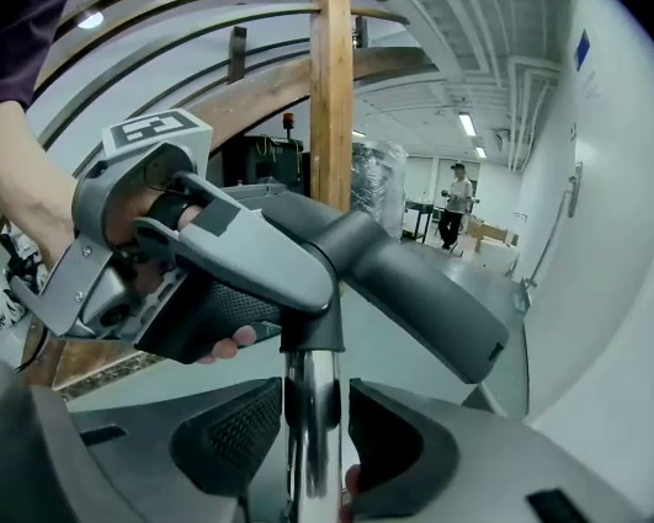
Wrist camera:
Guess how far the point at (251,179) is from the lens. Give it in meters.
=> 1.209
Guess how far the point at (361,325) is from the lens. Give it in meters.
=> 1.049
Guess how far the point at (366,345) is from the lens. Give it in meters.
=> 0.904
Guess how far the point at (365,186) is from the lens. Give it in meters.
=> 1.410
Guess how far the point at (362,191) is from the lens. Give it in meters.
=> 1.432
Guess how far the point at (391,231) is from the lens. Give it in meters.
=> 1.701
